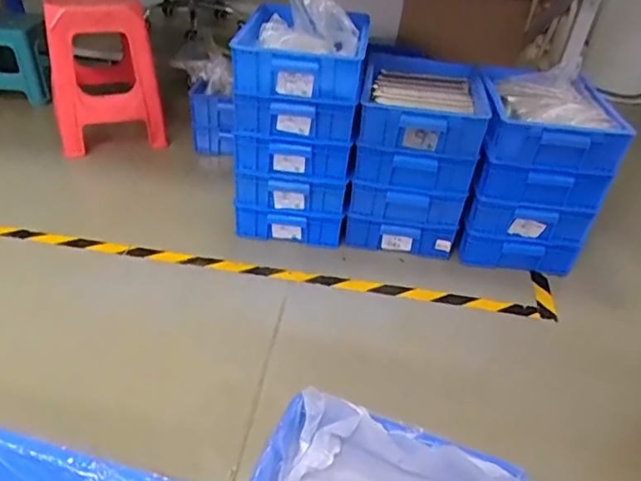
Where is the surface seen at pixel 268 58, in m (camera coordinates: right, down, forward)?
(-0.108, -0.377, 1.154)

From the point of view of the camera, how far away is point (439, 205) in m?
1.375

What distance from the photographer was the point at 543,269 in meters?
1.451

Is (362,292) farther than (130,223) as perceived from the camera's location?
No

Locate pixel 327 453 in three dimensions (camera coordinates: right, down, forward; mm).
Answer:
(13, 362, 916)

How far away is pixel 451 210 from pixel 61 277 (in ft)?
3.125

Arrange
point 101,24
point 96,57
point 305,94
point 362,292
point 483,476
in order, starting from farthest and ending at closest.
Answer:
point 96,57
point 101,24
point 362,292
point 305,94
point 483,476

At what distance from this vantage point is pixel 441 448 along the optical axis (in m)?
0.883

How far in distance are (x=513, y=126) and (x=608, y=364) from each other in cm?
61.8

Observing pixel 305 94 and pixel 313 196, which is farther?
pixel 313 196

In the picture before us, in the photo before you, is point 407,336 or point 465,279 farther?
point 465,279

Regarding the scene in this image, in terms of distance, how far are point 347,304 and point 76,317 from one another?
0.623m

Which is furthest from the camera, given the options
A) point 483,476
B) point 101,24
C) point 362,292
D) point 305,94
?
point 101,24

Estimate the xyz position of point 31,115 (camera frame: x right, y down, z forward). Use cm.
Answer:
(-103.3, -44.6, 194.7)

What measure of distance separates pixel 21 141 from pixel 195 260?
93.9 cm

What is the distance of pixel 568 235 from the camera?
1396 millimetres

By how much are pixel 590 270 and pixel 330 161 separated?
26.48 inches

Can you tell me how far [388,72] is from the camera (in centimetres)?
146.8

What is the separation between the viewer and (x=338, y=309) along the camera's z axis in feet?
4.260

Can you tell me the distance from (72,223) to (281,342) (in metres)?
0.732

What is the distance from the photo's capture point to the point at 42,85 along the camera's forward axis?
1928 millimetres

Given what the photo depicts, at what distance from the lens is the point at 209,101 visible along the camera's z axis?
1.701 m

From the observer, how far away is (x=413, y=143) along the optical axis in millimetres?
1268
